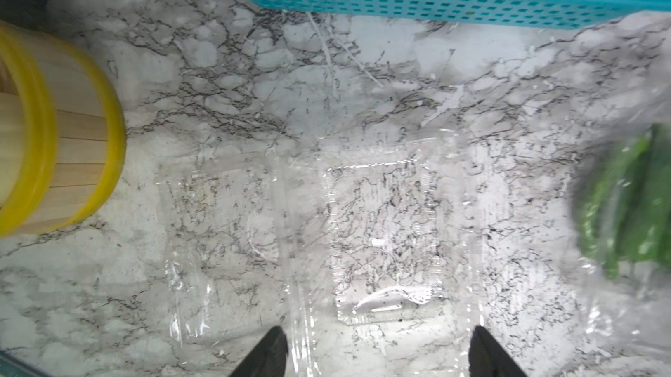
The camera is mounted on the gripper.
Operator: In a top-bottom mirrored copy of this photo, which side shows the container at (75, 131), left or right?
(a) right (b) left
Robot: b
Operator: If a pan meant to centre the pepper at (644, 227) went the wrong way, which edge of the view would the pepper at (644, 227) drift toward, right or left?
(a) right (b) left
Robot: a
